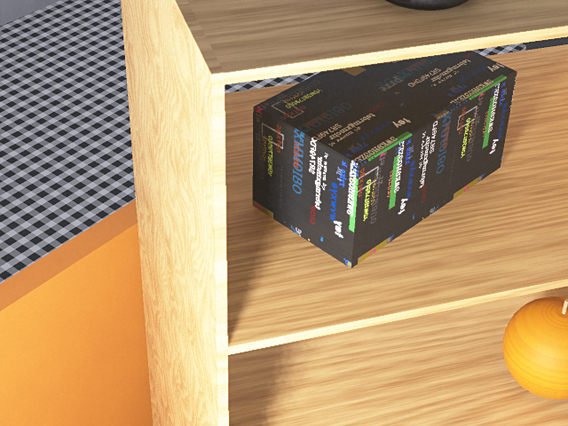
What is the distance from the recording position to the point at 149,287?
2.421ft

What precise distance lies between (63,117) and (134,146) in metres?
1.848

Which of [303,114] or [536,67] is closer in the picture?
[303,114]

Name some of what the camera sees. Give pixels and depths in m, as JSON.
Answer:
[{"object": "box", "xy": [378, 147], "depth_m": 0.540}]

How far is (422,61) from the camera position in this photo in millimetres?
607

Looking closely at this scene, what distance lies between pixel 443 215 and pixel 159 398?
0.289 m

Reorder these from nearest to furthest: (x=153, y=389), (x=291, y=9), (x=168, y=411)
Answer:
(x=291, y=9) < (x=168, y=411) < (x=153, y=389)

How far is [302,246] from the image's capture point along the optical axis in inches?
22.94

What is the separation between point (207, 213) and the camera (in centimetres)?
48.6

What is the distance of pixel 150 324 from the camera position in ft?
2.523

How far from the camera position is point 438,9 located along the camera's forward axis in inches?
18.66

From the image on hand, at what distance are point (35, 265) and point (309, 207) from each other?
226mm

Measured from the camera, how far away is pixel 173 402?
71.6 cm

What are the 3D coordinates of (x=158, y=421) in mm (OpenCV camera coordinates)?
(-94, 156, 824)

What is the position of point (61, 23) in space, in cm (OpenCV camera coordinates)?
(-57.0, -48.6, 282.9)

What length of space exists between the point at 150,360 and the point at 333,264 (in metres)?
0.279

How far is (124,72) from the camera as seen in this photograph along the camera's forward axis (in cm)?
264.7

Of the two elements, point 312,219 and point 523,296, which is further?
point 523,296
